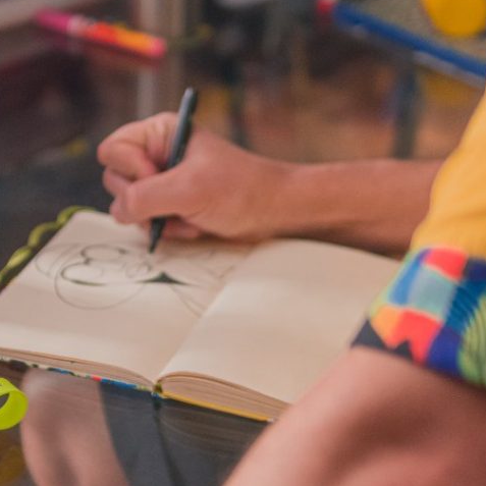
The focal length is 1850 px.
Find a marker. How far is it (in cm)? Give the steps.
Position in the image: (174, 154)
Opposite edges: (150, 253), (192, 88)
Span in the image = √((192 − 150)² + (253 − 88)²) = 170 px
Physical span ≈ 13.4 cm
Depth = focal length × physical span / span in the image = 1850 × 13.4 / 170 = 145.8 cm
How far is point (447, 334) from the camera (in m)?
0.94
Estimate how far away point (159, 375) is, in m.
1.27
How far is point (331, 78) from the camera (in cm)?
181.9
